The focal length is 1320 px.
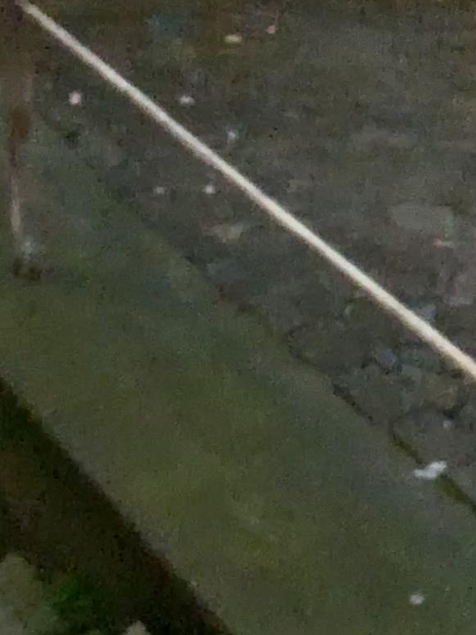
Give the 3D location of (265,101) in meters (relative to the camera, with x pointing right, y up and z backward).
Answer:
(0.05, 0.42, -2.57)

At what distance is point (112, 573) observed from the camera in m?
1.90

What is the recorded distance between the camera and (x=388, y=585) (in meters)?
1.66

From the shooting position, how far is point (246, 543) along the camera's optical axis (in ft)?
5.53

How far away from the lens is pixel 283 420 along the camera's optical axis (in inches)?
73.9

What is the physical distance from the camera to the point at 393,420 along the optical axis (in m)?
1.89

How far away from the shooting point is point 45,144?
2.30 m

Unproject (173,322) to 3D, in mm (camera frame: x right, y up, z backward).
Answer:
(-100, -7, -2031)

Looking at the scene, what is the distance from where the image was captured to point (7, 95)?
2454mm

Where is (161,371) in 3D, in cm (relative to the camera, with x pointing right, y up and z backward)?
(-11, -8, -194)

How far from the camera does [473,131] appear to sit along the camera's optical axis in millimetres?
2541

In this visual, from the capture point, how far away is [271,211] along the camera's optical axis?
1.48 meters
